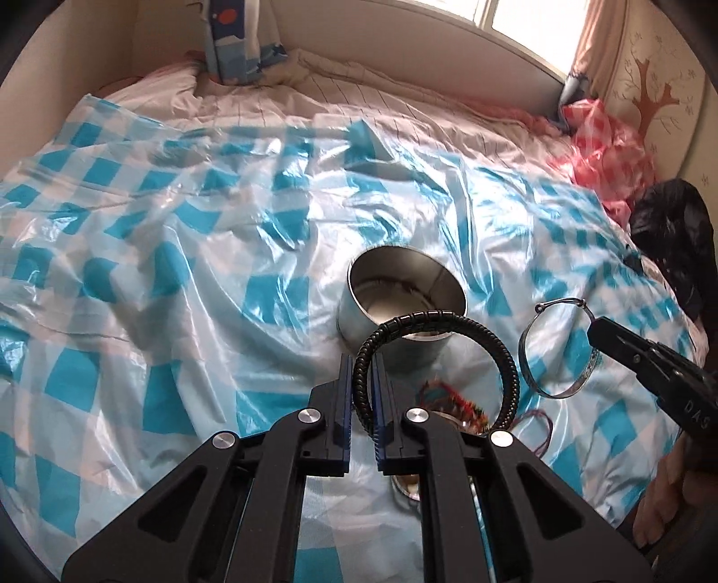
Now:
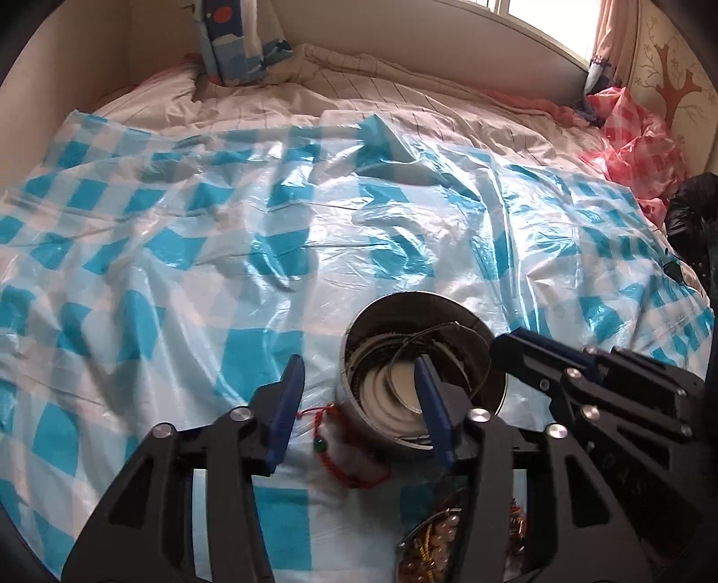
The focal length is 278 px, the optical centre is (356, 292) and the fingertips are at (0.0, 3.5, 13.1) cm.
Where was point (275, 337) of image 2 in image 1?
[287, 281]
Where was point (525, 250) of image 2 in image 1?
[484, 233]
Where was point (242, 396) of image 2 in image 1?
[265, 321]
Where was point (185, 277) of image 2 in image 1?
[207, 238]
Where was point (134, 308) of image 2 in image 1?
[168, 256]
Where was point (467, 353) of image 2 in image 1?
[436, 299]
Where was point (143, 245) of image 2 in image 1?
[169, 212]
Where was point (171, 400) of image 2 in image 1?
[203, 327]
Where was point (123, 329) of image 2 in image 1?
[154, 274]
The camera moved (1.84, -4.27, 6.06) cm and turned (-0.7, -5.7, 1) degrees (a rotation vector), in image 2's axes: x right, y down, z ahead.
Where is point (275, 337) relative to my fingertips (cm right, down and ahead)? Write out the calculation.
Match in image 1: (287, 281)
Lens distortion: small
With the camera's turn undone = (287, 281) rotated by (0.7, 5.7, -1) degrees = (316, 279)
Shift in y = 279 − 337 = -58 px
Pixels from centre = 279 − 292 = -13 px
Depth = (focal length × move down − pixels from centre × move ahead) ÷ shift = (278 × (-4.27) − (-13) × 6.06) ÷ (-58) = (-1187.06 − (-78.78)) ÷ (-58) = -1108.28 ÷ (-58) = 19.1 cm
Right of the camera ≈ -5.8 cm
Down from the camera ≈ 3.3 cm
Offset = (right, down, depth) − fingertips = (-5.8, 3.3, 19.1) − (0.0, 3.5, 13.1) = (-5.8, -0.2, 6.0) cm
Would the fingertips close on that exact spot? no
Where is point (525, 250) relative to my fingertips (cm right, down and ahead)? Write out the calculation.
Match in image 1: (484, 233)
Lens distortion: too large to triangulate
Estimated depth ≈ 27.2 cm
Right of the camera ≈ 19.3 cm
Down from the camera ≈ -4.7 cm
Offset = (right, down, depth) − fingertips = (19.3, -4.7, 27.2) − (0.0, 3.5, 13.1) = (19.3, -8.2, 14.1) cm
Would the fingertips close on that exact spot? no
